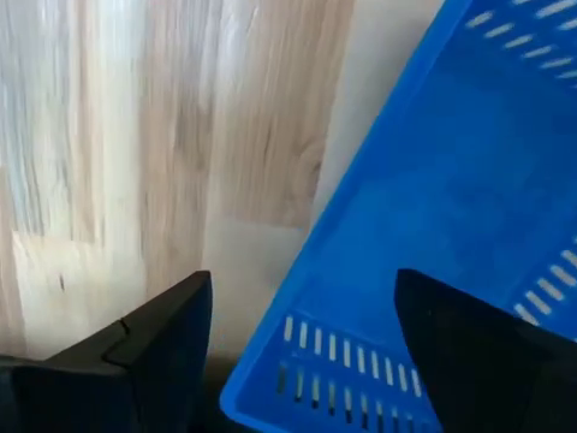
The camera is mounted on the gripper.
Along the camera's viewing axis, the point at (73, 355) is 2.3 inches out.
For the point at (446, 279) versus the point at (358, 136), the deeper object is the point at (446, 279).
Relative to the camera, the point at (476, 256) sits at a depth of 6.6 inches.
The distance between the lens and the point at (545, 300) is 6.5 inches.
